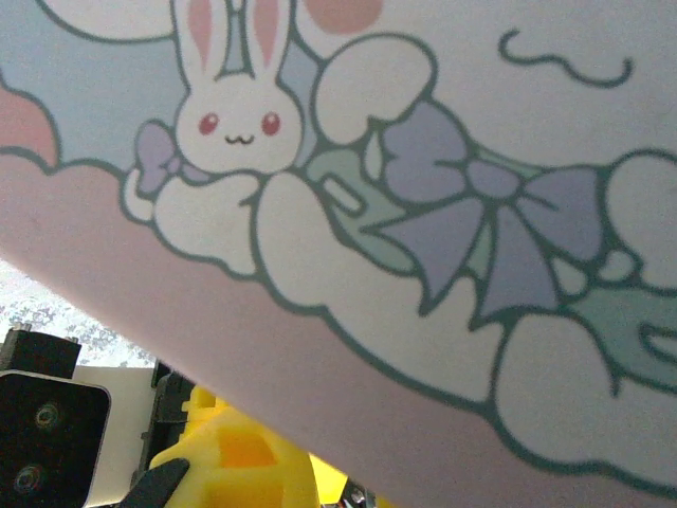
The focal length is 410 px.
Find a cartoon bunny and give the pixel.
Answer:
[227,101]

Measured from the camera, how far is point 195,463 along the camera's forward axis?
62 millimetres

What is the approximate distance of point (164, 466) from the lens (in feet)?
0.20
